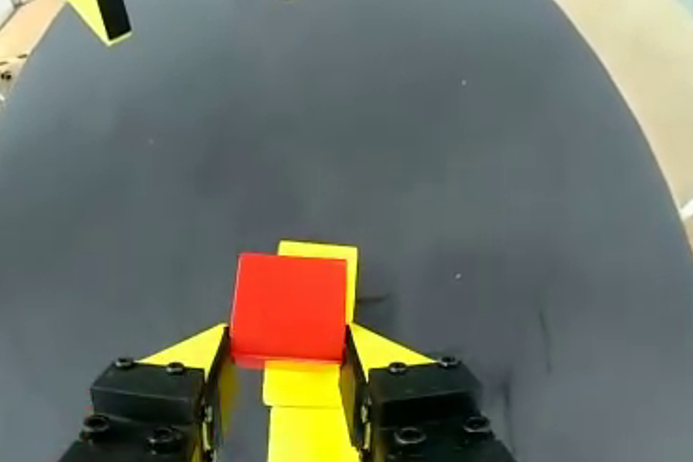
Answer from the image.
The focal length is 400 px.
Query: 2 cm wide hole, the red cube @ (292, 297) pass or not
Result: no
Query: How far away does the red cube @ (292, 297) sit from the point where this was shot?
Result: 10.6 cm
